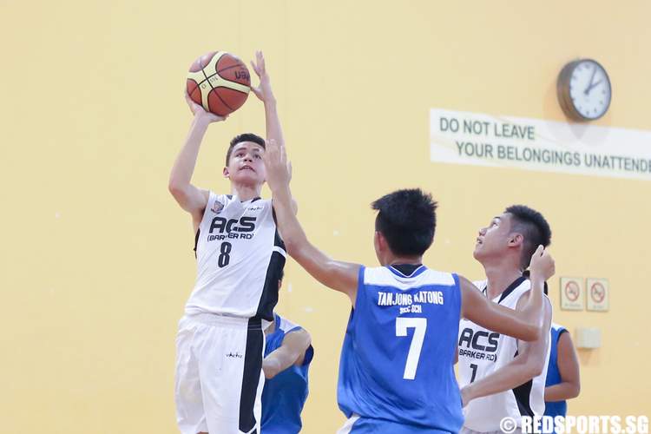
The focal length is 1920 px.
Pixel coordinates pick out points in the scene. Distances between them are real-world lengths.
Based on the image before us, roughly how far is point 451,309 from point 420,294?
12cm

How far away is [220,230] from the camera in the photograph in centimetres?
889

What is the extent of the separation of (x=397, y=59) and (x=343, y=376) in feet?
27.0

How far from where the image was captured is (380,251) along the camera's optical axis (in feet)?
21.2

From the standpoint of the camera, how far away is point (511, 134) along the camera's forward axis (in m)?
15.1

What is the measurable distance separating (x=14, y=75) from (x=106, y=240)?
1.20 metres

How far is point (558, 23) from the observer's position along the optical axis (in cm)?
1555

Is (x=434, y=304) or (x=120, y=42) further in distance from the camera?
(x=120, y=42)

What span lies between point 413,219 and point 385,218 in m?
0.10

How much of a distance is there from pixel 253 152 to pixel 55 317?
3.19 meters

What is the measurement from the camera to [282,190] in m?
6.24

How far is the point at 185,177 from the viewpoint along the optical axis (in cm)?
866

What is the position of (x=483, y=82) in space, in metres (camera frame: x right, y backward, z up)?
(1.22, -14.94, 1.04)

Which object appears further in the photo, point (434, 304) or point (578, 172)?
point (578, 172)

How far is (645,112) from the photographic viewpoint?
1609 centimetres

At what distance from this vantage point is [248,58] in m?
13.3

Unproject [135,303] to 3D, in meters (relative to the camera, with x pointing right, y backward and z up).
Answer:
(-1.22, -12.37, -0.56)

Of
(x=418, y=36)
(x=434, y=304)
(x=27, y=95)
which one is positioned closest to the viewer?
(x=434, y=304)

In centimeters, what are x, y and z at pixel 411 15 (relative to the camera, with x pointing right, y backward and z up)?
(65, -1451, 152)

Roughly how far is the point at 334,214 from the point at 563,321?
233cm

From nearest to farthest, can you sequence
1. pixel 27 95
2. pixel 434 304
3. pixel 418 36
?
pixel 434 304 < pixel 27 95 < pixel 418 36

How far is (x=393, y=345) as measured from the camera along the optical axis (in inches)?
239
